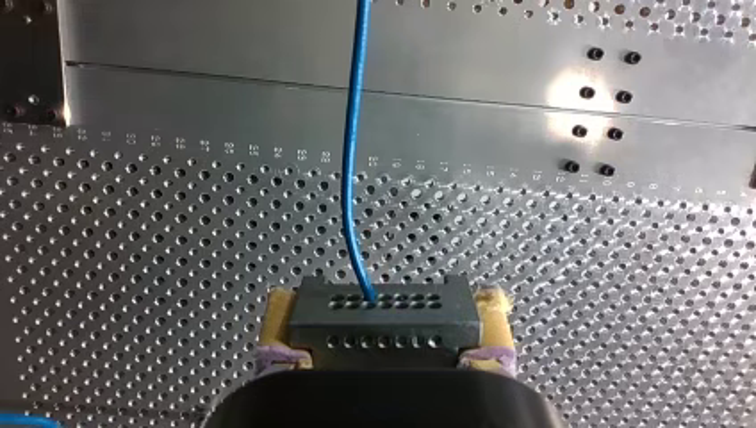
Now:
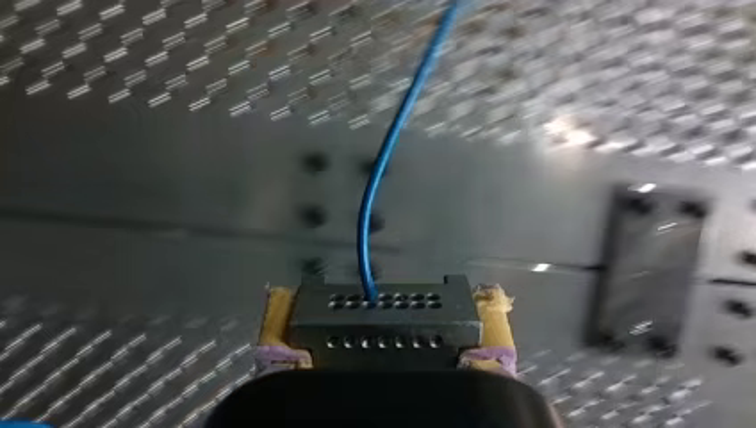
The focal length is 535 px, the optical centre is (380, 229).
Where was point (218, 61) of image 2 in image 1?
out of view
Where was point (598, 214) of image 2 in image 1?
out of view
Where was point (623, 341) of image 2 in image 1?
out of view
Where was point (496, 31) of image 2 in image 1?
out of view
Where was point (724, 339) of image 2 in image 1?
out of view
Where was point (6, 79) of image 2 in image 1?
out of view
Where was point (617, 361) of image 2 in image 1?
out of view
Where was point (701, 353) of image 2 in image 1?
out of view
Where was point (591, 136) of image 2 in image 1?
out of view
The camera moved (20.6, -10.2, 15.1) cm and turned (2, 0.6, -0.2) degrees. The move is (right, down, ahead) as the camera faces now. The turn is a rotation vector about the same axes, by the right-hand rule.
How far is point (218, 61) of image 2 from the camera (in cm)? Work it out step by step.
Match in image 1: out of view, so can't triangulate
Depth ≈ 27.4 cm
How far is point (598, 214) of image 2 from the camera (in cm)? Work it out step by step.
Match in image 1: out of view, so can't triangulate
Depth ≈ 30.1 cm
